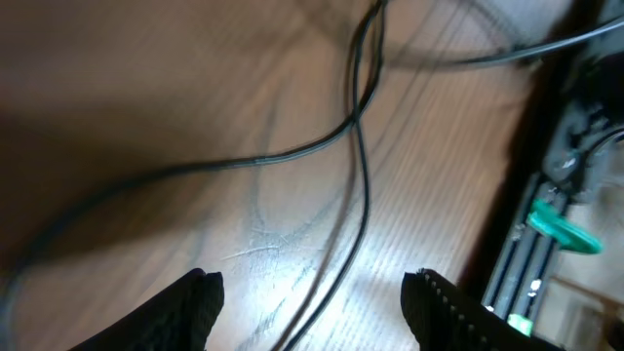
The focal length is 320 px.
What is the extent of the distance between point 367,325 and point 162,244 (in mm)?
148

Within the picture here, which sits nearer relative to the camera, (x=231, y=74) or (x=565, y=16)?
(x=231, y=74)

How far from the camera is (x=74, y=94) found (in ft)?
0.541

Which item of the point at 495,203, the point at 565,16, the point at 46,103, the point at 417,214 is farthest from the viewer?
the point at 565,16

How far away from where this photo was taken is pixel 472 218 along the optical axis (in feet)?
0.866

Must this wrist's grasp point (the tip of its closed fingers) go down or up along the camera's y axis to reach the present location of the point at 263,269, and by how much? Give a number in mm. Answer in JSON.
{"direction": "down", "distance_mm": 25}

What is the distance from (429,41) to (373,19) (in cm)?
5.3

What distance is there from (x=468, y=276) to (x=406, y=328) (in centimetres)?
7.1

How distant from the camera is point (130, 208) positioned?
173 mm

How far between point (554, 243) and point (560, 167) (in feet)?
0.215

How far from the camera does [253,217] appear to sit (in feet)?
0.649

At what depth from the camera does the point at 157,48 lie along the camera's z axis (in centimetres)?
18.0

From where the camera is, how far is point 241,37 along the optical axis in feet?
0.651

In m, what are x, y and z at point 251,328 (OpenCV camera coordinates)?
(-0.039, 0.094, 0.195)

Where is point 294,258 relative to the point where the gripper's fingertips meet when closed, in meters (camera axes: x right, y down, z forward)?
(-0.012, 0.020, 0.112)

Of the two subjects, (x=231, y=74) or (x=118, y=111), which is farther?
(x=231, y=74)

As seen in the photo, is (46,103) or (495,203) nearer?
(46,103)

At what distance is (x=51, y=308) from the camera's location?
0.158 meters

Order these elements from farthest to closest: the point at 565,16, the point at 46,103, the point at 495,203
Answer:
the point at 565,16 → the point at 495,203 → the point at 46,103

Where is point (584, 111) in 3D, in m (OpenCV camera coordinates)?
(0.233, -0.056, 0.270)

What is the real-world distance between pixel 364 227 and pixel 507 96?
18.7cm

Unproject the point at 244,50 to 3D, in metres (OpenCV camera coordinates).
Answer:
(-0.044, -0.079, 0.199)

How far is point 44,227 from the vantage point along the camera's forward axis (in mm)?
159

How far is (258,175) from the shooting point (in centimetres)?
20.0

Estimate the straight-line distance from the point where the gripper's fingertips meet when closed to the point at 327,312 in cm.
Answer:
13.2

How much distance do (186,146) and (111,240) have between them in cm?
6.4

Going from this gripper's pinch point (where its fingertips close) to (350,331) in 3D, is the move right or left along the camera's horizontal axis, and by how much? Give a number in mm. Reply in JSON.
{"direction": "right", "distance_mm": 26}
